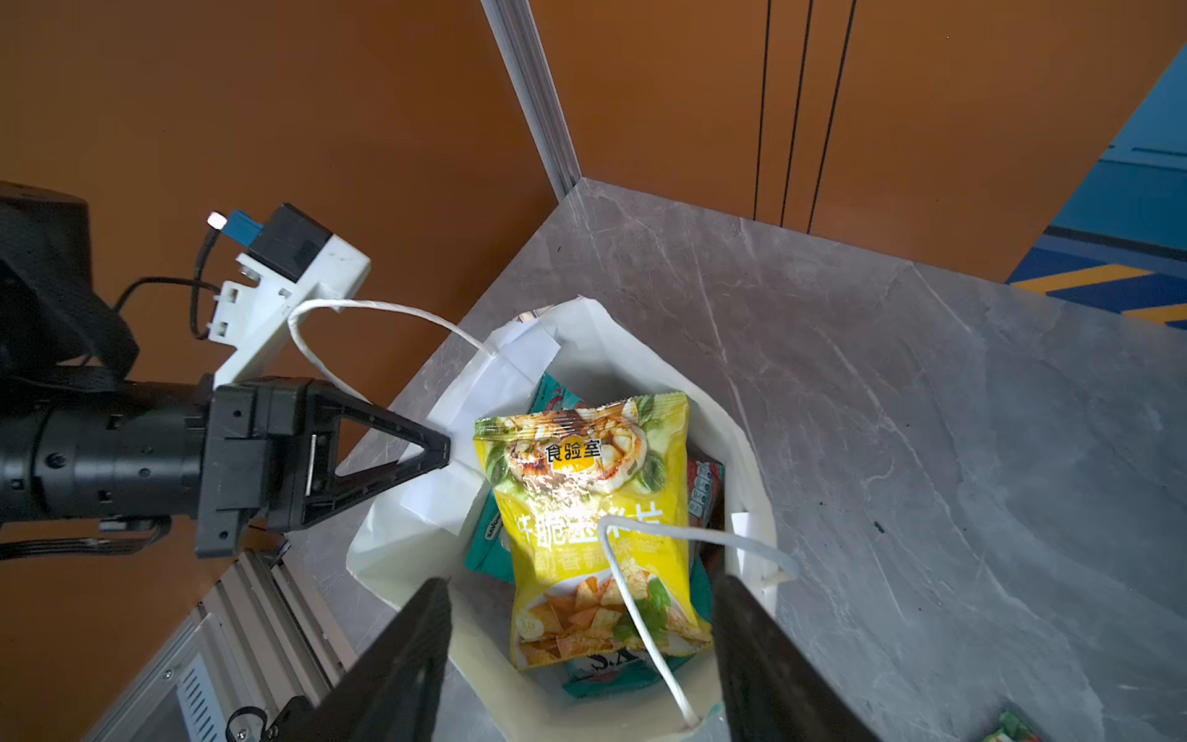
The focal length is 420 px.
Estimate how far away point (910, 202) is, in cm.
44.7
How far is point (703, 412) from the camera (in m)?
0.24
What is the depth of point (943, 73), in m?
0.35
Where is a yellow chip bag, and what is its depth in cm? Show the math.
Location: (575, 465)
Edges: (580, 409), (604, 653)
Size in pixels = √((604 - 580)² + (653 - 409)²) = 245 px
Actual size ≈ 13.6 cm
Depth = focal length × actual size / size in pixels = 420 × 13.6 / 245 = 23.3 cm
